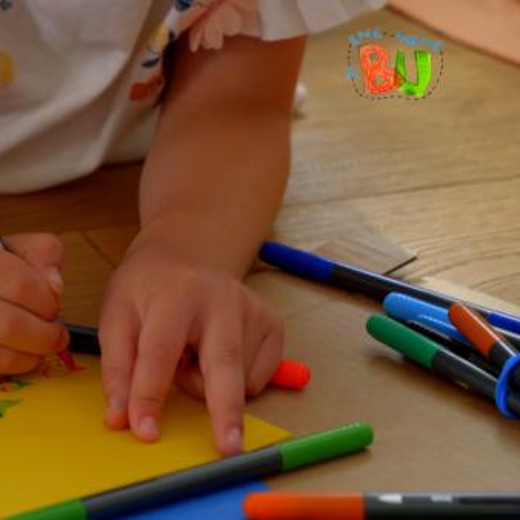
Work out how far the green marker cap near (325, 445) is from the camera's viewpoint.
(1) 27.6 inches
(2) 14.1 inches
(1)
How far does point (156, 23) lie from the point of view of this shot?
(1) 79.8 inches
(2) 37.7 inches
(2)
Give me the depth of the orange marker cap near (473, 326).
(1) 29.8 inches
(2) 43.0 inches
(3) 20.7 inches
(4) 14.4 inches
(1)
Which one is less deep in the scene, point (136, 97) or point (179, 323)?
(1) point (136, 97)
(2) point (179, 323)
(2)
what is distance between point (17, 322) and the green marker cap near (325, 445)
(1) 2.8 inches
(2) 4.9 inches
(2)
